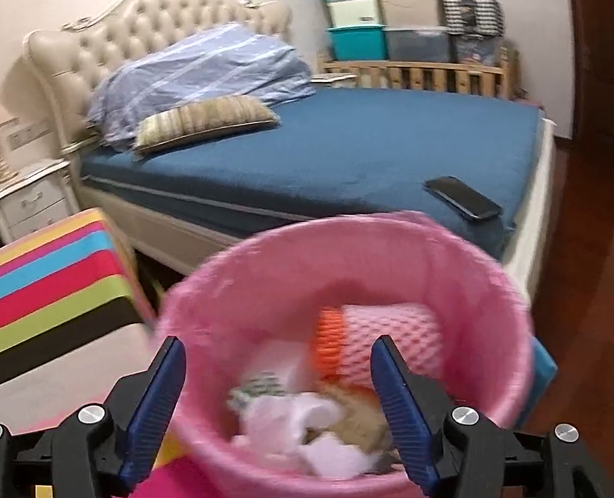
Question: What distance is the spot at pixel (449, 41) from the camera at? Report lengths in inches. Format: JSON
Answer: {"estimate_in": 98}

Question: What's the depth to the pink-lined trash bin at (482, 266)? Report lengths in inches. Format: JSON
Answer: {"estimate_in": 9}

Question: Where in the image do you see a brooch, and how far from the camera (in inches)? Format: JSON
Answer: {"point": null, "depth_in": null}

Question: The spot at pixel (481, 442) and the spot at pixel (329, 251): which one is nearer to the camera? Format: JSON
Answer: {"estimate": "spot at pixel (481, 442)"}

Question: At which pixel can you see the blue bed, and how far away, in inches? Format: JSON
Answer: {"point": [335, 148], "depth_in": 40}

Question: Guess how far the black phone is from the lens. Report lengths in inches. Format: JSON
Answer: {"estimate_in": 25}

